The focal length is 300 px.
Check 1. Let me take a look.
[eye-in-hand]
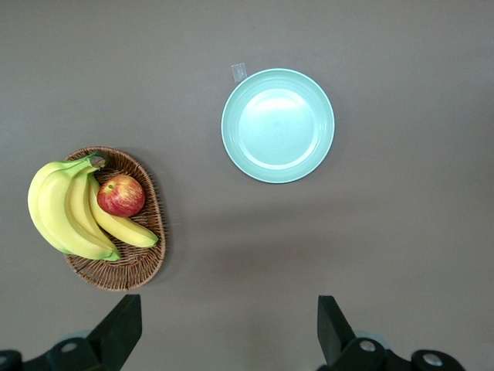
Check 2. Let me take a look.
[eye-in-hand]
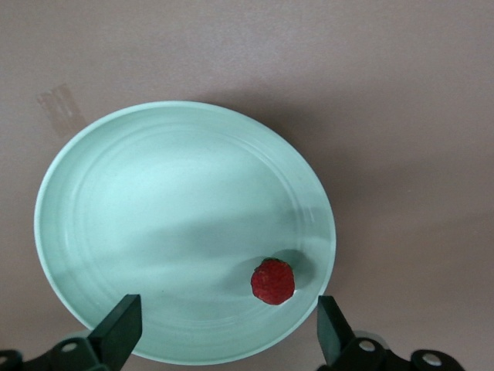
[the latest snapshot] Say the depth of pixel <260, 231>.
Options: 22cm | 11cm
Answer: 22cm
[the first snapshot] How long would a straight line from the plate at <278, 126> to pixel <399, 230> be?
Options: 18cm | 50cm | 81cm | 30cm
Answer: 30cm
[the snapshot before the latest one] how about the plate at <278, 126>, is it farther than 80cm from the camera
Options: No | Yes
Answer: No
